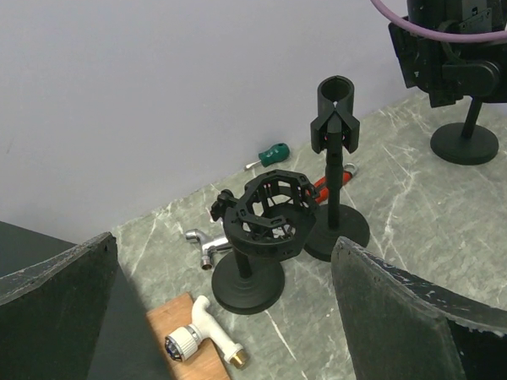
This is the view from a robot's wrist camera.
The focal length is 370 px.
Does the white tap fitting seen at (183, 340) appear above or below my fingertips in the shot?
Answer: below
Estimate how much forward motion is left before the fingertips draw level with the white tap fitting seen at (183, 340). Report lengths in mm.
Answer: 68
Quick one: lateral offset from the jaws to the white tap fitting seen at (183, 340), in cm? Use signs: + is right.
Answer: -6.3
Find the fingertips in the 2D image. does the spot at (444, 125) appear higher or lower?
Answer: higher
